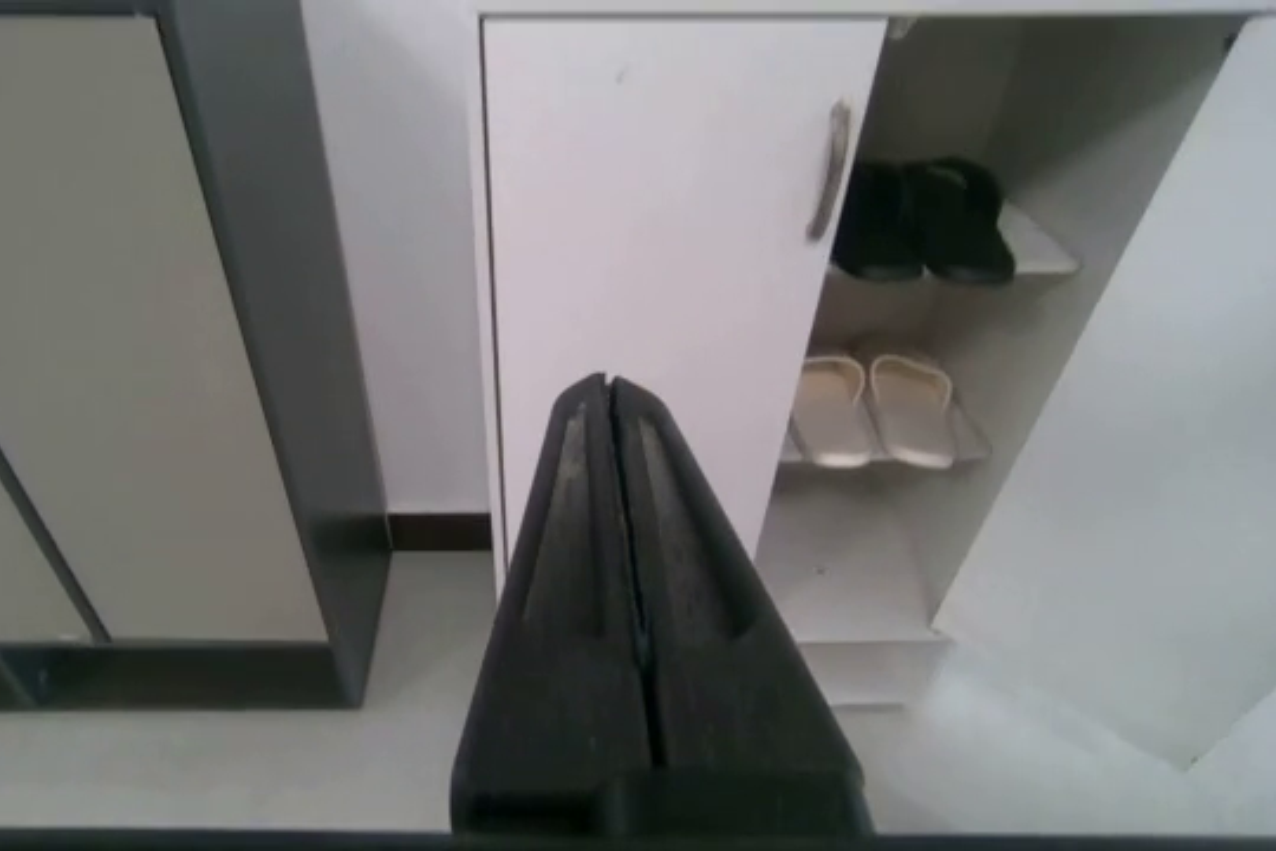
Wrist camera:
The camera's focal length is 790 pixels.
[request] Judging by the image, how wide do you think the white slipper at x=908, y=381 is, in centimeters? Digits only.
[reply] 8.4
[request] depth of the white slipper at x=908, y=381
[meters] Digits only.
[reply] 0.804
